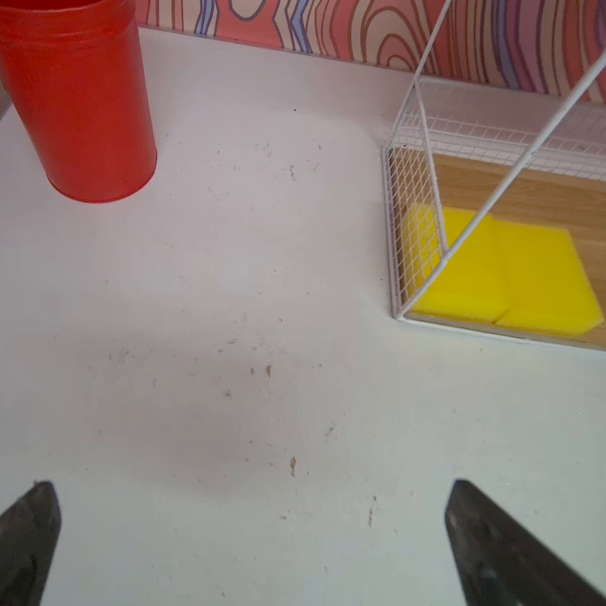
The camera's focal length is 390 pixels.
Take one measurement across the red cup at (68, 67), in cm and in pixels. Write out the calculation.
Actual size ≈ 9.7 cm
Endpoints: (4, 82), (140, 51)
Size in pixels = √((140 - 4)² + (82 - 51)²) = 139 px
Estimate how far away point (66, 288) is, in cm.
31.8
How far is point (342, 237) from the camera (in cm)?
36.7
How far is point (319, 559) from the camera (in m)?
0.240
